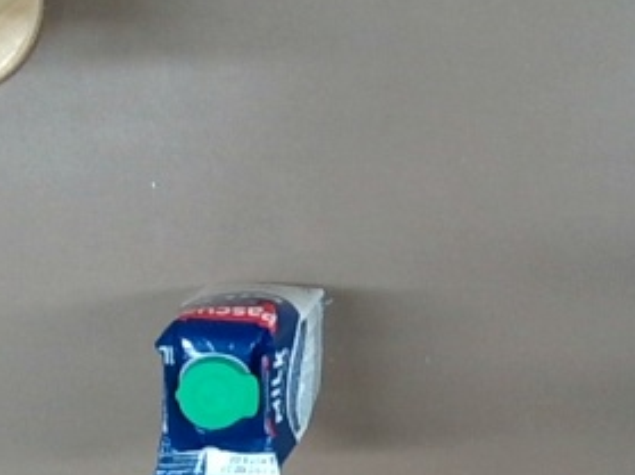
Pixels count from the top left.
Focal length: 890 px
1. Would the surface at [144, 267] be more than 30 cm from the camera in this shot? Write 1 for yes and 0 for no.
1
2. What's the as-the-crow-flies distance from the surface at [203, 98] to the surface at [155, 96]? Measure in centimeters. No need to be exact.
It comes to 3 cm.
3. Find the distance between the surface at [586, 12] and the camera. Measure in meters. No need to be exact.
The depth is 0.55 m.
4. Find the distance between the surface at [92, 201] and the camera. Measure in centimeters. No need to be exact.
Roughly 58 cm.
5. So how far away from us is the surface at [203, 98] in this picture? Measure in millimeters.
It's roughly 568 mm from the lens.
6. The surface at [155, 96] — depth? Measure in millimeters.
Maybe 570 mm.
